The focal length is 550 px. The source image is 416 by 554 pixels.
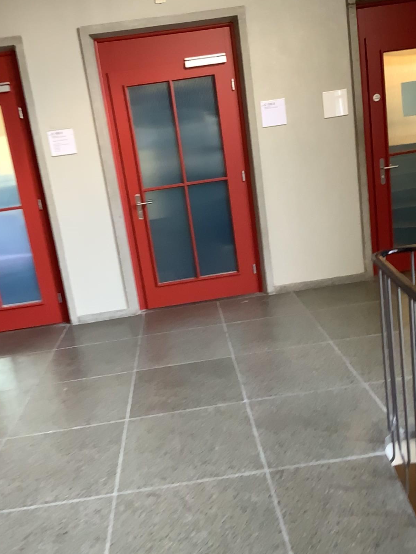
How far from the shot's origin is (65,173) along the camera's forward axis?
186 inches

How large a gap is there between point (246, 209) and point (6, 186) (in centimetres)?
211

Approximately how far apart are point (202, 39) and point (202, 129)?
739 mm

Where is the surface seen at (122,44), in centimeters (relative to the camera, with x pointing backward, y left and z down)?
(-459, 71, -195)

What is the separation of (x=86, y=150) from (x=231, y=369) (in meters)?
2.33

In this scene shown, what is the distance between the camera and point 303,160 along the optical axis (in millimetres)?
4860

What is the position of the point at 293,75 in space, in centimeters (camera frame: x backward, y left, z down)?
(-469, -73, -172)

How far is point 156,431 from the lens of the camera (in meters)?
2.97

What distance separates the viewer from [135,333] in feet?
14.9

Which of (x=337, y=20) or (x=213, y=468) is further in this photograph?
(x=337, y=20)

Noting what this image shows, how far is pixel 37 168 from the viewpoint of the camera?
15.6 ft

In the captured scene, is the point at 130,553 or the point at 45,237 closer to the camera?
the point at 130,553

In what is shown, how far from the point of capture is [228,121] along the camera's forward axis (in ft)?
15.7

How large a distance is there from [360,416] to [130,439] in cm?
121

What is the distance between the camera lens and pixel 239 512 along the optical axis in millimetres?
2273

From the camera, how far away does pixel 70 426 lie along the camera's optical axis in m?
3.15

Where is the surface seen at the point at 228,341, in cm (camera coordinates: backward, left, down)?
(-412, -15, 48)

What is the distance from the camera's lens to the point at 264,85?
4671 mm

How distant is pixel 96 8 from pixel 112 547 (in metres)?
3.99

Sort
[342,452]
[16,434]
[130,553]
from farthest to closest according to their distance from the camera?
1. [16,434]
2. [342,452]
3. [130,553]

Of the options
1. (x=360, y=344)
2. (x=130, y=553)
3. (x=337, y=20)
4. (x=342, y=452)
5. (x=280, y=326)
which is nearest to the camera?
(x=130, y=553)

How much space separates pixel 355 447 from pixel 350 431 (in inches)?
5.3
